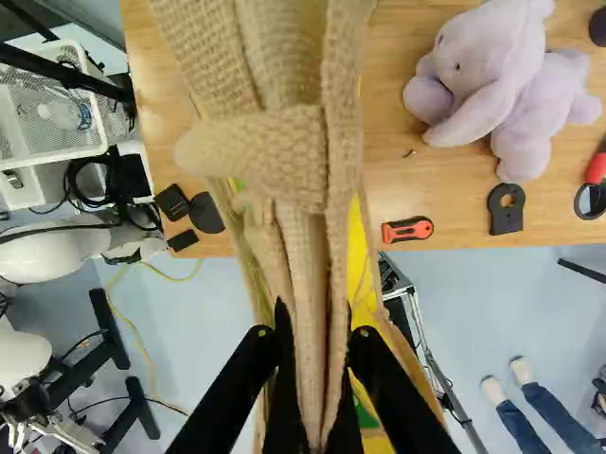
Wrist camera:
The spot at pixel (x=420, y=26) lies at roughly 15in from the camera.
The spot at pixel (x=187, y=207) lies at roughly 19in from the camera.
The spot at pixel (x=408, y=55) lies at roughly 16in from the camera.
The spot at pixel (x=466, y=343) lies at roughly 55in from the camera.
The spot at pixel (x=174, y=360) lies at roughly 58in from the camera.
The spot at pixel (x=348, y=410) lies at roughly 3in from the camera.
